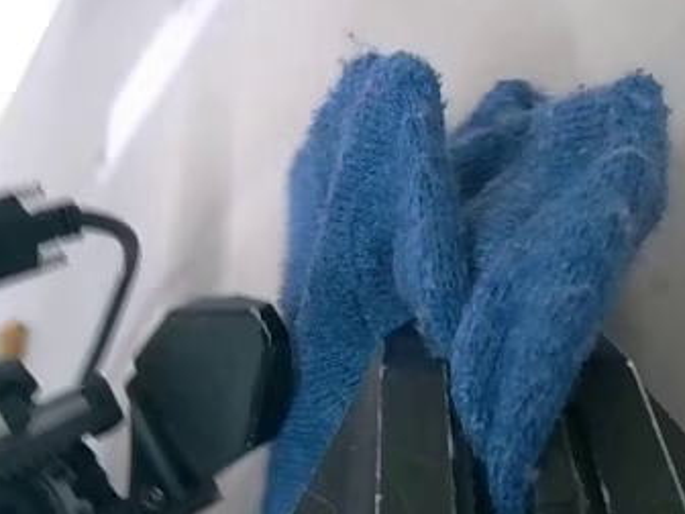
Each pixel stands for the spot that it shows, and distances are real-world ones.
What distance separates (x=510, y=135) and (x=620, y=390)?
0.139 feet

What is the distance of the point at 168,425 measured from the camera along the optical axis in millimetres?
163

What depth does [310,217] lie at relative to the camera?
0.395ft

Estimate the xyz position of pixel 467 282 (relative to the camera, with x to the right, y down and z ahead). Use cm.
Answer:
(1.2, 0.3, 7.8)

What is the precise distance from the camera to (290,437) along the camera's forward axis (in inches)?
5.15

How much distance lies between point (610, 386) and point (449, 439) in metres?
0.018

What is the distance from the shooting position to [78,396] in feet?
0.584

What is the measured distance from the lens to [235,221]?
0.251 m

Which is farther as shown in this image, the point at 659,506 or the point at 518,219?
the point at 518,219

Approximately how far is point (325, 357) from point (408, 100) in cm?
4.3

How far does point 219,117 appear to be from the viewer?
29.2cm

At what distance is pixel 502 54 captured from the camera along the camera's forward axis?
159 mm

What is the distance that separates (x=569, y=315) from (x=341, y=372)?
54 mm

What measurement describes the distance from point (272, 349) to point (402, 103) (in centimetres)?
5.5

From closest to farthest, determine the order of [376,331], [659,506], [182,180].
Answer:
1. [659,506]
2. [376,331]
3. [182,180]

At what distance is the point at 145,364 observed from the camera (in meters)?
0.162

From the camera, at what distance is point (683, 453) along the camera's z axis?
64mm

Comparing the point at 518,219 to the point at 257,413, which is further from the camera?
the point at 257,413

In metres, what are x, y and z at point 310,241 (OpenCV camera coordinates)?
(-0.005, -0.002, 0.120)

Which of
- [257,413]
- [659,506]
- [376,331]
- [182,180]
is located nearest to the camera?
[659,506]

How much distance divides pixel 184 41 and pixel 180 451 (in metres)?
0.242

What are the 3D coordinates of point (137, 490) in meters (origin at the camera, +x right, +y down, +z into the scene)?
(-0.043, 0.049, 0.170)

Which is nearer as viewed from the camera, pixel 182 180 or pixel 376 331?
pixel 376 331
